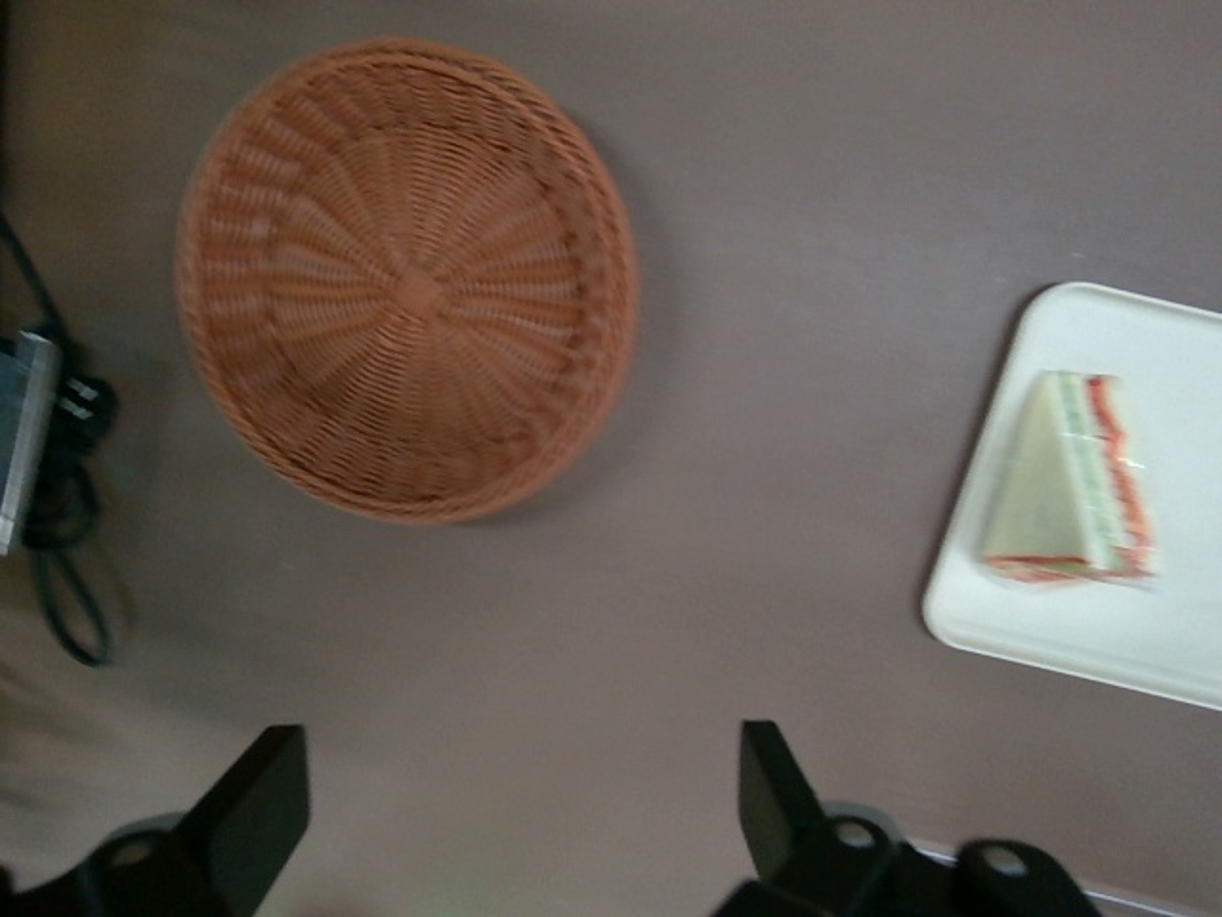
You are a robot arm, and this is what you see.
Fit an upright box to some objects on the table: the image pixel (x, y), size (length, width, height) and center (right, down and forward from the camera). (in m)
brown wicker basket: [407, 276]; [0.284, 0.283, 0.058]; [-0.128, -0.108, 0.489] m

